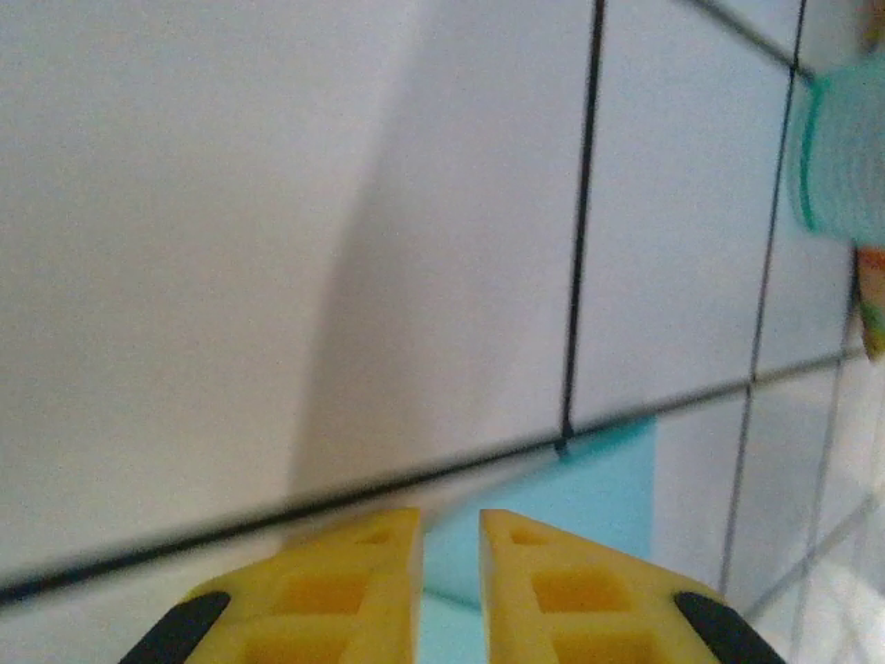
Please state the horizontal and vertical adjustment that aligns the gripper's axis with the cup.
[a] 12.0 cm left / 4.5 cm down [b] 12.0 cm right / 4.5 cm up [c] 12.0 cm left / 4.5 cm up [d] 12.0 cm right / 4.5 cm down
b
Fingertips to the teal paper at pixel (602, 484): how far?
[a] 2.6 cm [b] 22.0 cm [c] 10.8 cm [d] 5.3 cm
d
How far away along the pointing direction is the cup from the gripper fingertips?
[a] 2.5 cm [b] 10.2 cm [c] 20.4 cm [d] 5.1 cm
b
